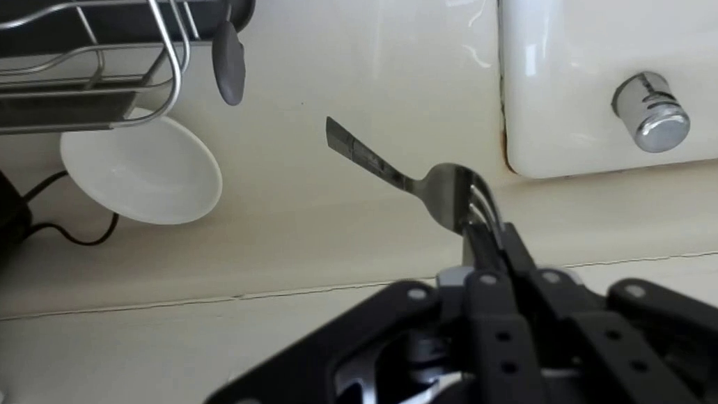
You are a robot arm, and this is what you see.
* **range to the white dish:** 486 millimeters.
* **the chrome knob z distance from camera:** 386 millimeters.
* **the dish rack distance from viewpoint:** 364 millimeters.
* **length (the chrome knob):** 65 millimeters.
